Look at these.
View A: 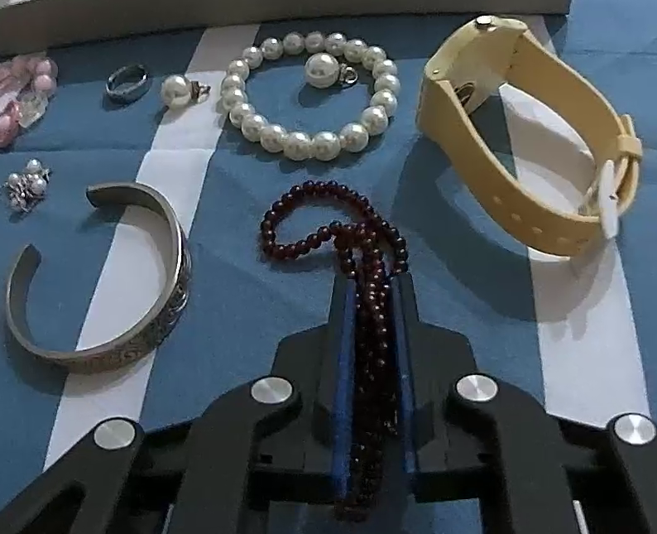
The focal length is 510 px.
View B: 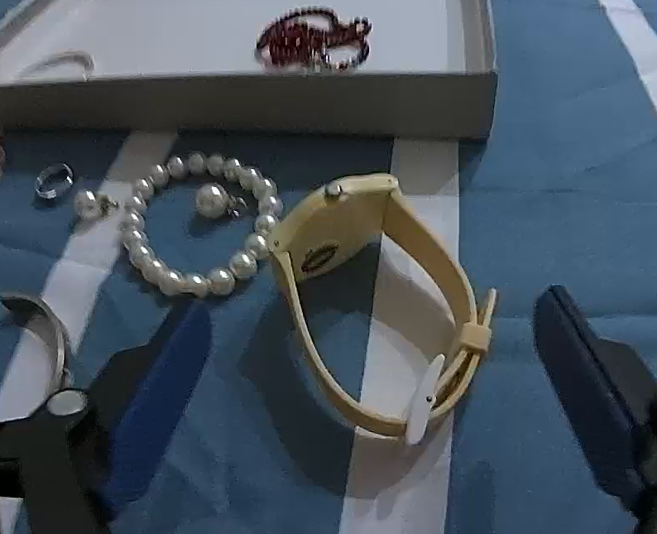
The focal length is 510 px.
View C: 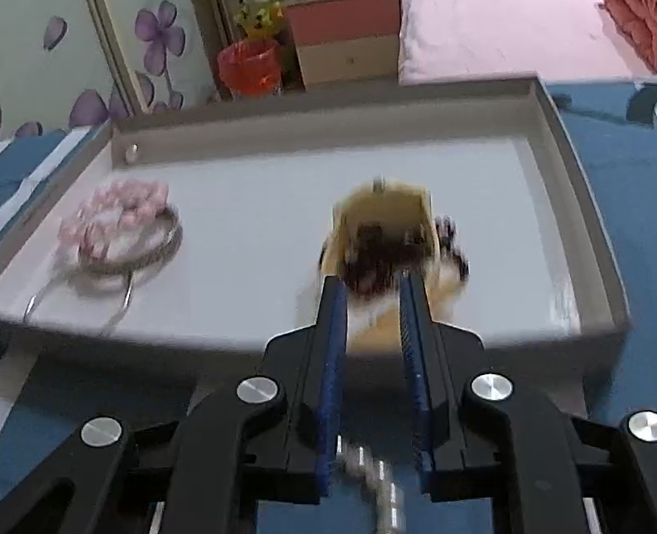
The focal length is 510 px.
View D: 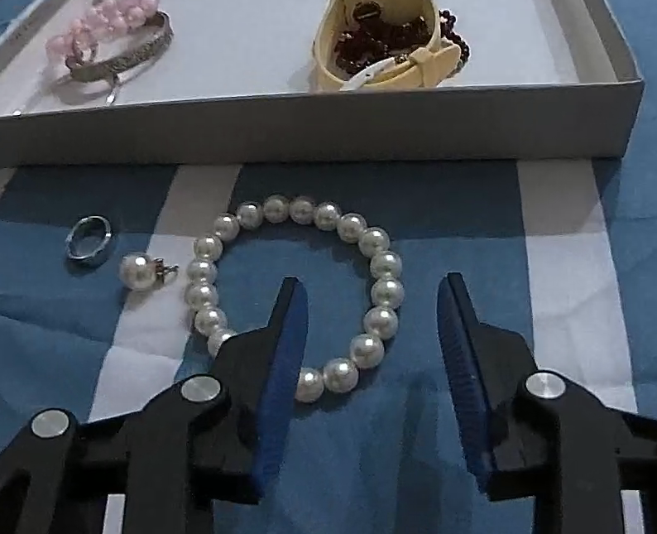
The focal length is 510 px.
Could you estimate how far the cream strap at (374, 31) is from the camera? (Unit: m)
0.211
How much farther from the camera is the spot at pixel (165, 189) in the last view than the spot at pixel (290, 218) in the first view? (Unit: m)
0.040
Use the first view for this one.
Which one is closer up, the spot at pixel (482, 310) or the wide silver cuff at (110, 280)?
spot at pixel (482, 310)
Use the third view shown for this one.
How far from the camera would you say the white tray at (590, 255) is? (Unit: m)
0.203
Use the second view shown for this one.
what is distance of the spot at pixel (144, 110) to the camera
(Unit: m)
0.226
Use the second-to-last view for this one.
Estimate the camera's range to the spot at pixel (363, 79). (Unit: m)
1.945
